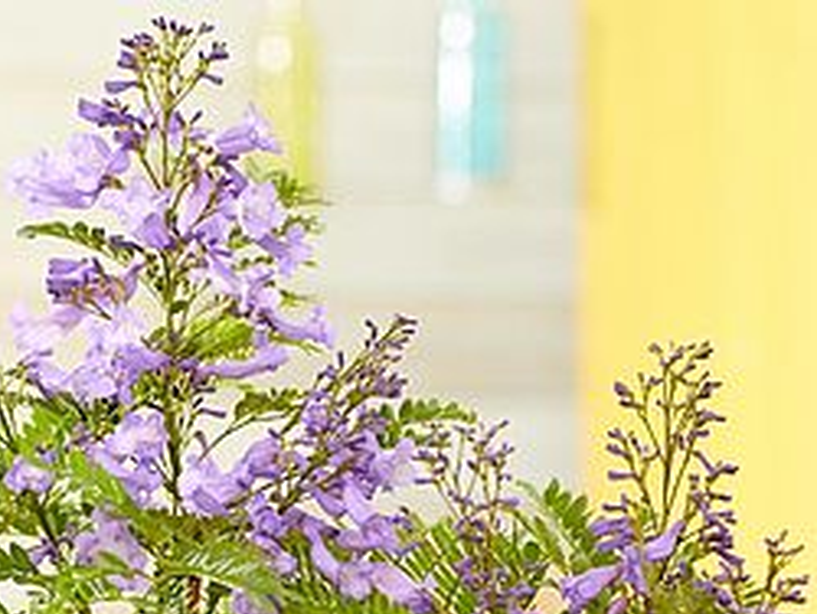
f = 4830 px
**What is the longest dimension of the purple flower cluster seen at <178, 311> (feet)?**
0.7 ft

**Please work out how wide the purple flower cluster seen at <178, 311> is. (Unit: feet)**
0.4 ft

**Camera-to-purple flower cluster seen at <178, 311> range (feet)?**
5.4 ft

